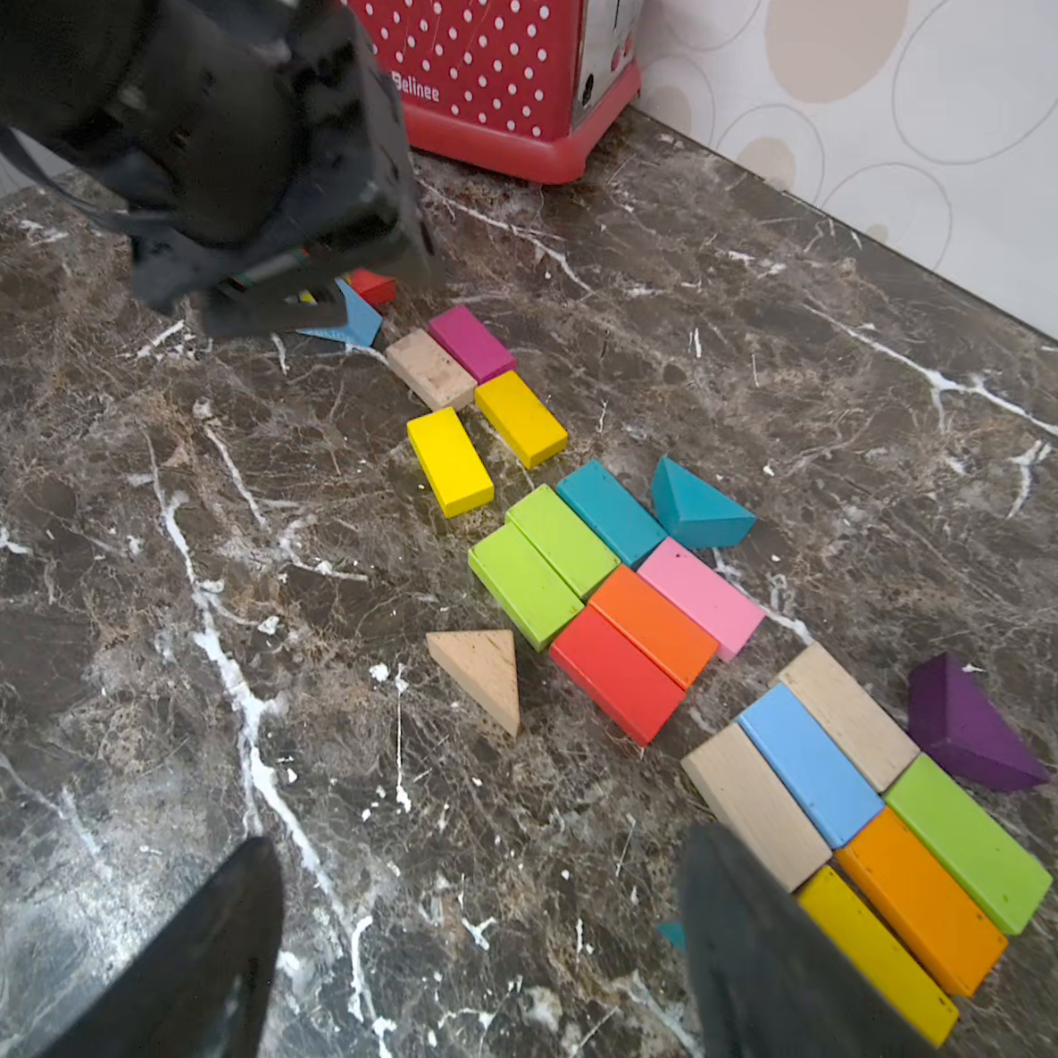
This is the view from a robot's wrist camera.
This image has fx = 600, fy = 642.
the tight rectangle_width	3 cm
the purple wedge width estimate	3 cm
dist the tight rectangle located at x=617, y=672 to the purple wedge located at x=967, y=728	15 cm
